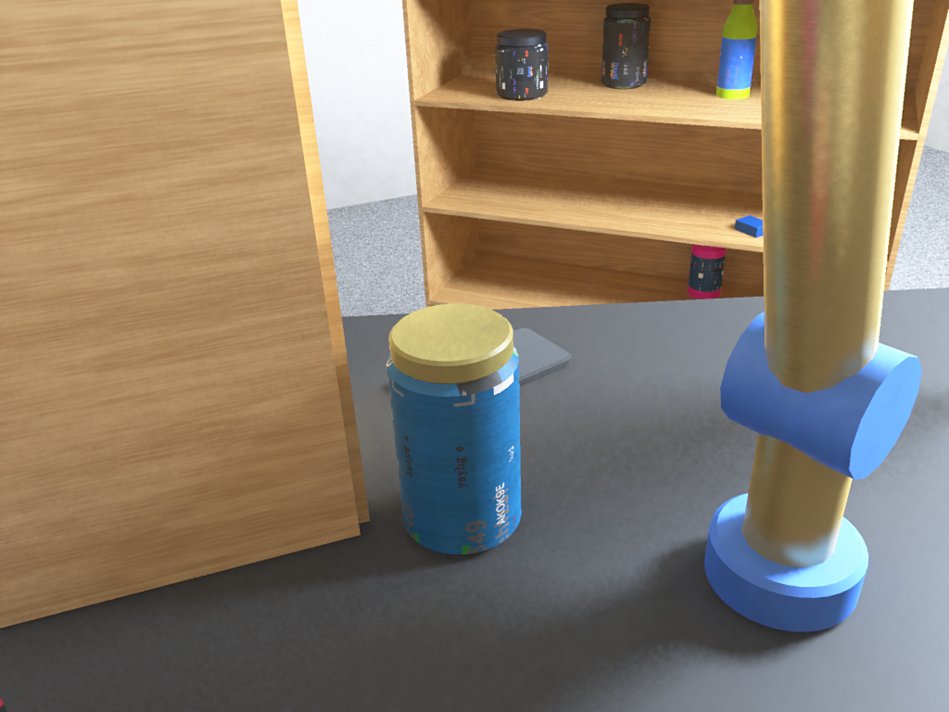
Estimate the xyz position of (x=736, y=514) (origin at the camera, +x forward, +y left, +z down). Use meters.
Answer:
(0.500, -0.159, 0.096)

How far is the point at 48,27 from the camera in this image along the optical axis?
1.157ft

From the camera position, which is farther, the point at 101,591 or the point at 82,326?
the point at 101,591

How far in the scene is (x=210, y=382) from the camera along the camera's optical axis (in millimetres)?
457

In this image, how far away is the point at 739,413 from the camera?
43.7 cm

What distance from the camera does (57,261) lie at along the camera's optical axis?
15.74 inches

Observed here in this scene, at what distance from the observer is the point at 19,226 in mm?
387

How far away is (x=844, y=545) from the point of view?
1.557ft

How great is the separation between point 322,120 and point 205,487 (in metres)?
2.639

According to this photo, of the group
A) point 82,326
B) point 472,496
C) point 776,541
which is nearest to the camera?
point 82,326

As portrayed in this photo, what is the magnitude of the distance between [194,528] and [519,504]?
8.00 inches

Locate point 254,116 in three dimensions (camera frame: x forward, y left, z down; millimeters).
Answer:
(397, 106, -116)

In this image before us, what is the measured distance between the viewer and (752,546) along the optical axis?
47.4cm

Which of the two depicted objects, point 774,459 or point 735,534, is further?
point 735,534

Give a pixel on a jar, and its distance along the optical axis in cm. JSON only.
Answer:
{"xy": [456, 426], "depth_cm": 47.0}

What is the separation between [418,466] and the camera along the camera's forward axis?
49.4cm

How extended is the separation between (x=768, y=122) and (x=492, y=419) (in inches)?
8.81

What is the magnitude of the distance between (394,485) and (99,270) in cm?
26.1
